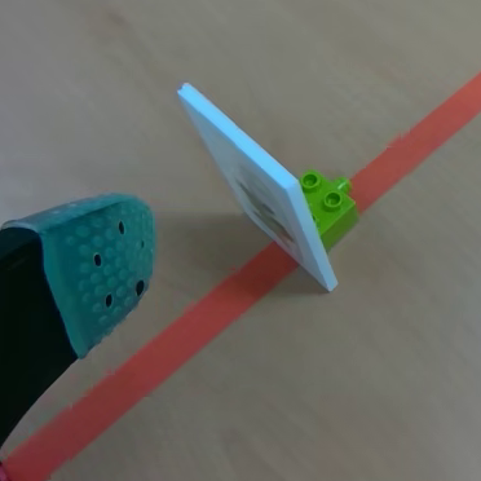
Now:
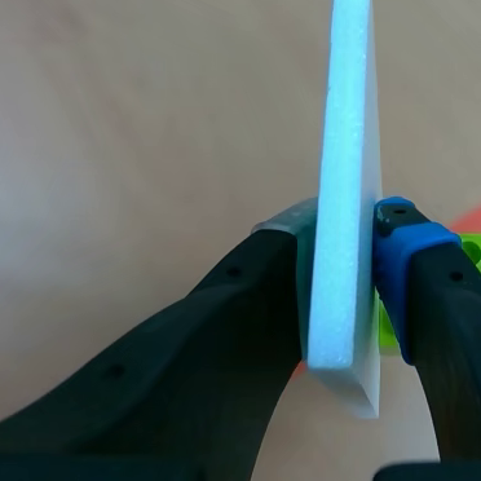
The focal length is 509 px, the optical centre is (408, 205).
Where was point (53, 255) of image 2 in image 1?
[153, 188]
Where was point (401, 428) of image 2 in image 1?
[424, 255]
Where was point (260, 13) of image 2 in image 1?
out of view
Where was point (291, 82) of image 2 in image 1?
[294, 28]
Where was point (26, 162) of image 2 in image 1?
[116, 130]
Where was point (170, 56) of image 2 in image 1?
[197, 30]
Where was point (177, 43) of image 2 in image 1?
[200, 19]
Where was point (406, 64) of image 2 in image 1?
out of view
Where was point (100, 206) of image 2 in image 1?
[175, 149]
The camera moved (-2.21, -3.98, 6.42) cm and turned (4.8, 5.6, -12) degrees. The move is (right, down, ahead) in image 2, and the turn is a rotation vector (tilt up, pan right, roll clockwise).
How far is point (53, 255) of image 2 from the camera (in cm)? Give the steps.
Match in image 1: (153, 188)
Lens distortion: too large to triangulate
Depth by eye: about 20.6 cm
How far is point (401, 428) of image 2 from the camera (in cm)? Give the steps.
Match in image 1: (424, 255)
Lens distortion: small
With the camera's turn undone = (424, 255) rotated by (-4.8, -5.6, 12) degrees = (359, 295)
Parallax in y = 295 - 428 = -133 px
Pixels from centre = 295 - 205 = 90 px
Depth = (focal length * move down - pixels from centre * move ahead) / parallax = (509 * (-3.98) - 90 * 6.42) / (-133) = (-2025.82 - 577.8) / (-133) = -2603.62 / (-133) = 19.6 cm
